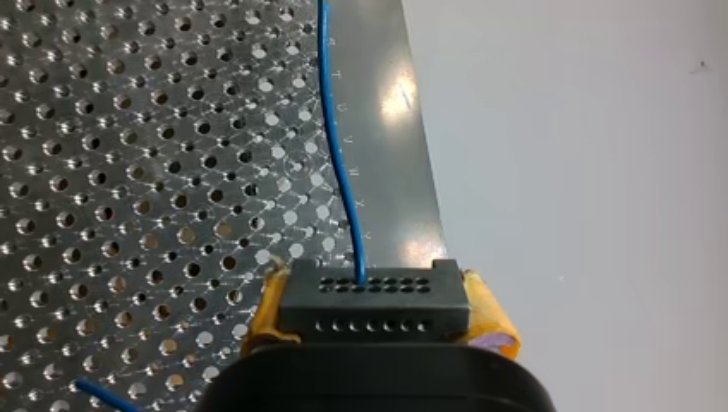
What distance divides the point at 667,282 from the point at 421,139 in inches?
8.19

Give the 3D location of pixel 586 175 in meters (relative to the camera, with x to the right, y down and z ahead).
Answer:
(0.152, -0.031, 0.358)

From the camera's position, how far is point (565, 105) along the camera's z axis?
356 millimetres

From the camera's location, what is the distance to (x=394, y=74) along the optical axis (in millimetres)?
321

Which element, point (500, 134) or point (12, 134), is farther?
point (500, 134)

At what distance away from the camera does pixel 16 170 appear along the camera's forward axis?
0.279 meters

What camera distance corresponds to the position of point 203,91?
30.0cm

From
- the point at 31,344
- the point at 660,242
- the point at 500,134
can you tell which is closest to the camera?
the point at 31,344

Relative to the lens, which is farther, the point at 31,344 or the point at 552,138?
the point at 552,138

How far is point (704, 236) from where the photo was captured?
0.381 metres

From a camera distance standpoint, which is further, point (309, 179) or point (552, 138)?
point (552, 138)

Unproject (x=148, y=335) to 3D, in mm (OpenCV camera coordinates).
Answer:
(-122, 65, 291)

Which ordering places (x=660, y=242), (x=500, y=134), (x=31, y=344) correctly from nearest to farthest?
(x=31, y=344) < (x=500, y=134) < (x=660, y=242)

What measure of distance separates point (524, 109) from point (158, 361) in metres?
0.277

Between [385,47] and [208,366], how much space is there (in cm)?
21.7

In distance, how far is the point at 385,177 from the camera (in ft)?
1.041

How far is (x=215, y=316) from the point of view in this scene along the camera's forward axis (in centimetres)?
29.6

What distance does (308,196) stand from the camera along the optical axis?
1.014ft

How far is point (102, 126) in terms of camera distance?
289mm

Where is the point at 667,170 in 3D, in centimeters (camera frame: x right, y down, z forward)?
(21.6, -3.6, 37.3)

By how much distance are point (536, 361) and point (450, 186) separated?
0.131 metres

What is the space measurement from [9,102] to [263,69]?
13.7cm

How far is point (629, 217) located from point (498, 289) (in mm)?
109
